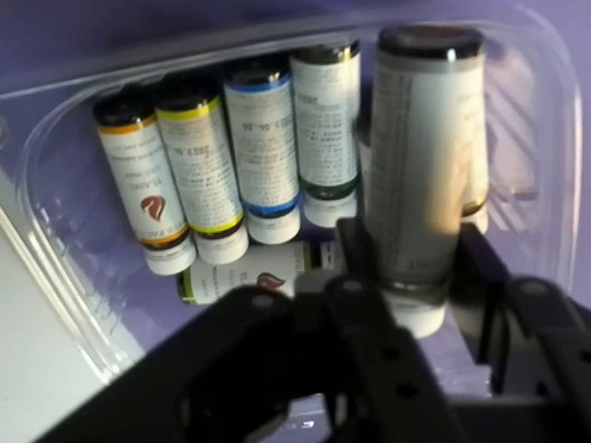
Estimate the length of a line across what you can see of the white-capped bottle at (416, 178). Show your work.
Physical span ≈ 2.4 cm
Opposite edges: (371, 176), (467, 182)
Apparent span = √((467 - 371)² + (182 - 176)²) = 96 px
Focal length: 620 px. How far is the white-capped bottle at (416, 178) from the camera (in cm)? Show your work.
Distance from the camera = focal length × physical span / apparent span = 620 × 2.4 / 96 = 15.5 cm
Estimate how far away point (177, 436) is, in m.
0.087
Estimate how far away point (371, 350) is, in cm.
9.8
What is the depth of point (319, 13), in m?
0.223
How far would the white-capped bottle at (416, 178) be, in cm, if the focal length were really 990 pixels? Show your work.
Distance from the camera = focal length × physical span / apparent span = 990 × 2.4 / 96 = 24.8 cm
